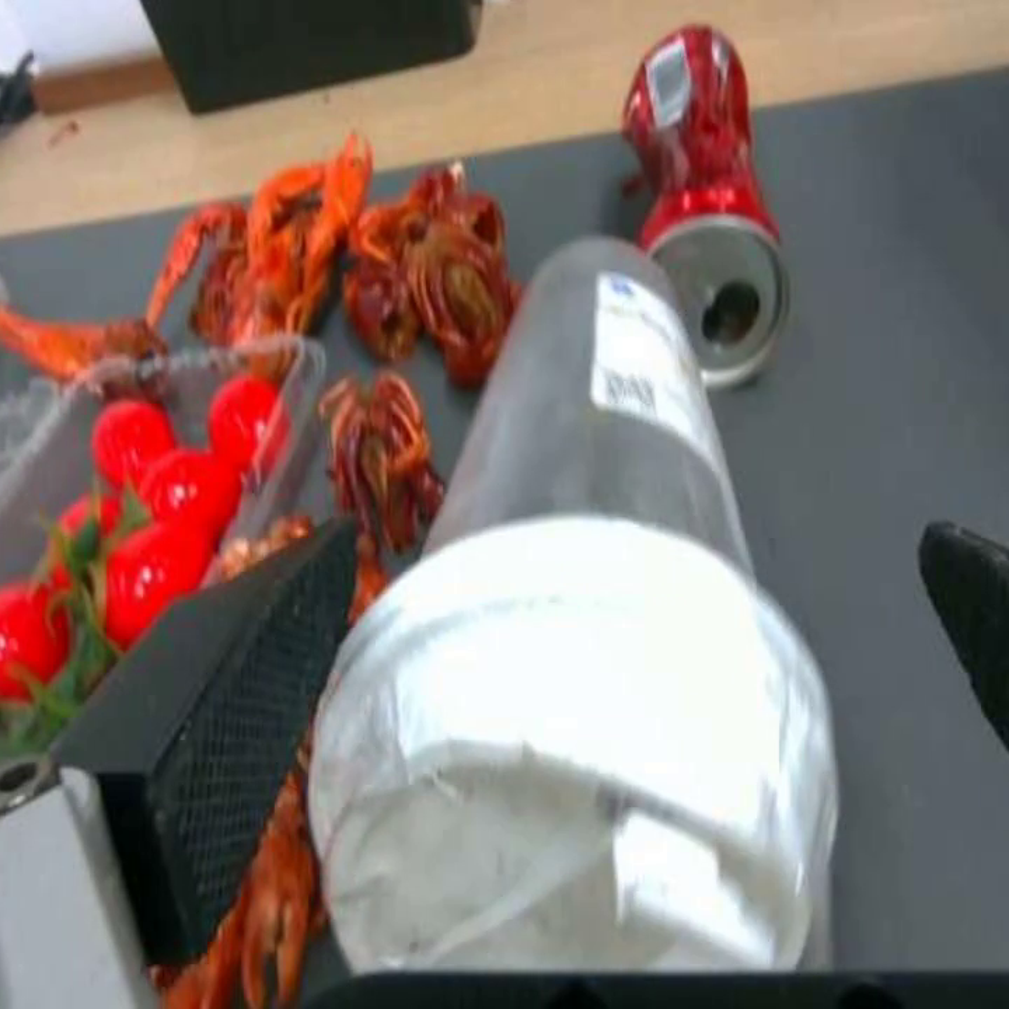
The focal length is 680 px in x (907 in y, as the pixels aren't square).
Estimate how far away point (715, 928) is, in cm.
8.6
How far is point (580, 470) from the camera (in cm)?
11.2
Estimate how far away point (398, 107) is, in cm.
46.4
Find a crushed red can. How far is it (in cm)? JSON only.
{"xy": [697, 153], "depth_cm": 25.9}
